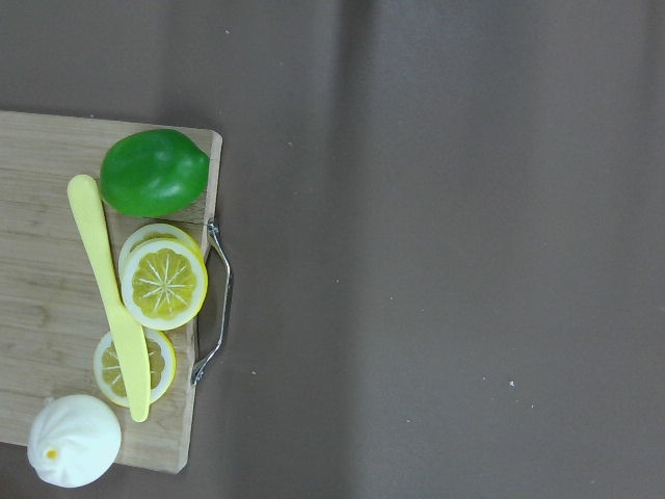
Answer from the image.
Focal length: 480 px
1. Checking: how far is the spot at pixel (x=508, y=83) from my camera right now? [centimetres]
The spot at pixel (x=508, y=83) lies at roughly 32.1 centimetres from the camera.
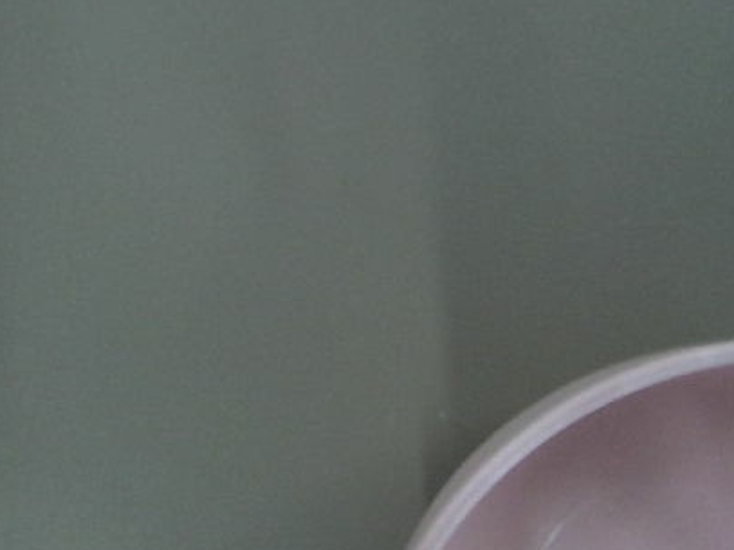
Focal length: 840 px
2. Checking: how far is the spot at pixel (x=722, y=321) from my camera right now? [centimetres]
The spot at pixel (x=722, y=321) lies at roughly 19.2 centimetres from the camera.
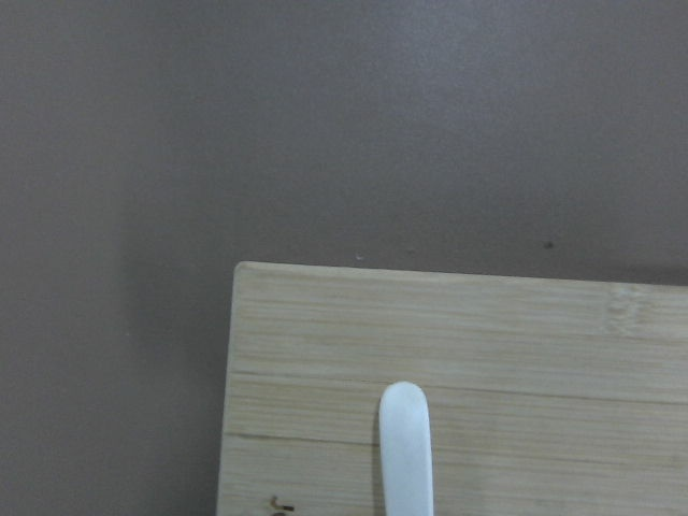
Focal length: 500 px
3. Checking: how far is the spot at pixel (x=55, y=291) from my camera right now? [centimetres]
The spot at pixel (x=55, y=291) lies at roughly 20.7 centimetres from the camera.
